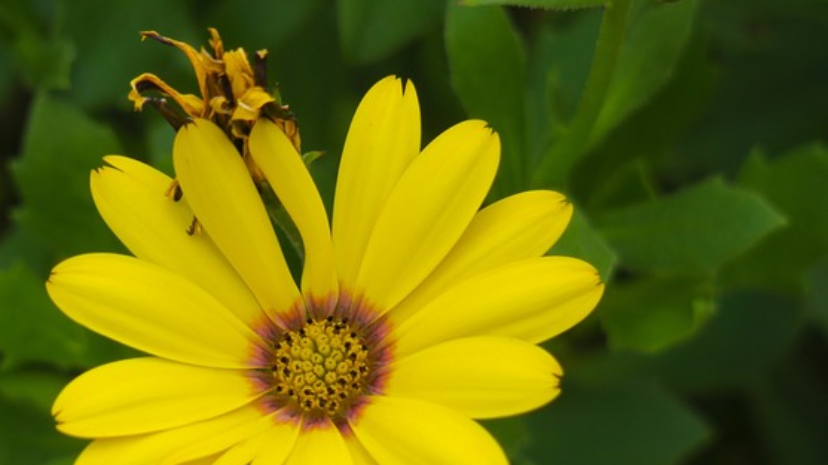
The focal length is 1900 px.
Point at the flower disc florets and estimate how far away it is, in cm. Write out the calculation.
Location: (321, 366)
Edge pixels: (289, 398), (357, 333)
Size in pixels = sqrt((357 - 289)**2 + (398 - 333)**2) = 94 px
True size ~ 1.1 cm
Distance = focal length * true size / size in pixels = 1900 * 1.1 / 94 = 22.2 cm
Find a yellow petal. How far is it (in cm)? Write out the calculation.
Location: (506, 305)
Edge pixels: (396, 330), (601, 283)
Size in pixels = sqrt((601 - 396)**2 + (330 - 283)**2) = 210 px
True size ~ 2.2 cm
Distance = focal length * true size / size in pixels = 1900 * 2.2 / 210 = 19.9 cm
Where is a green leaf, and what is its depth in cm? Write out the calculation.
Location: (689, 229)
Edge pixels: (610, 242), (778, 214)
Size in pixels = sqrt((778 - 610)**2 + (242 - 214)**2) = 170 px
True size ~ 2.2 cm
Distance = focal length * true size / size in pixels = 1900 * 2.2 / 170 = 24.6 cm
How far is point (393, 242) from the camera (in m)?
0.207
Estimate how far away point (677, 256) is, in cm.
24.5
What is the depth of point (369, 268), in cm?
21.2
